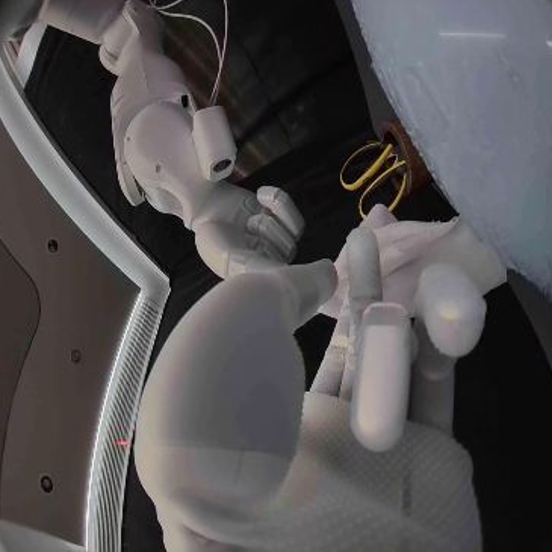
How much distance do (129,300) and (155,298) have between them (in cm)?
20.2

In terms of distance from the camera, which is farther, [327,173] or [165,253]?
[165,253]

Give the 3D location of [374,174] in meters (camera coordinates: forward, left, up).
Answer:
(0.263, -0.138, 0.119)

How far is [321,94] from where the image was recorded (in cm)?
81.5

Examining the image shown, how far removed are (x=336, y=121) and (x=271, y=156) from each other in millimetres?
359

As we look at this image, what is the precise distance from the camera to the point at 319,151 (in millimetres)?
981

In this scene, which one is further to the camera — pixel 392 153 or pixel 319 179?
pixel 319 179

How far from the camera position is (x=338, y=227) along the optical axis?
716mm

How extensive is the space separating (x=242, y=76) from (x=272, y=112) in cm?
20.1

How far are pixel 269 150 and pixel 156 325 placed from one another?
3.841 feet

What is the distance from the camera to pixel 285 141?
3.198ft

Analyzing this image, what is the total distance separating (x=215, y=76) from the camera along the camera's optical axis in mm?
789

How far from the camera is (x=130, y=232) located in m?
1.335

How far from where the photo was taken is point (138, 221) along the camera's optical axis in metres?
1.276

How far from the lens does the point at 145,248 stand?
142.4cm

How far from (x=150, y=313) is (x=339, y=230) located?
131.0 centimetres

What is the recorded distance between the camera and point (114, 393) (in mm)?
923

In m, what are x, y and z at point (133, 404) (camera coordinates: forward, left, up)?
(0.990, 0.878, -0.595)

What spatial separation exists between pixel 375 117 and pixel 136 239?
160.7 centimetres

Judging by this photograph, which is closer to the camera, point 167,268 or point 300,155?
point 300,155

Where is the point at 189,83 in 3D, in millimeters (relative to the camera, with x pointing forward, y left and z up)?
(794, 420, 736)

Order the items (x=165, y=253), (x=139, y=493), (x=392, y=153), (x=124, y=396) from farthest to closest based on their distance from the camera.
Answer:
(x=165, y=253), (x=124, y=396), (x=139, y=493), (x=392, y=153)

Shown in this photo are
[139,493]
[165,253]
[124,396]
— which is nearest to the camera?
[139,493]
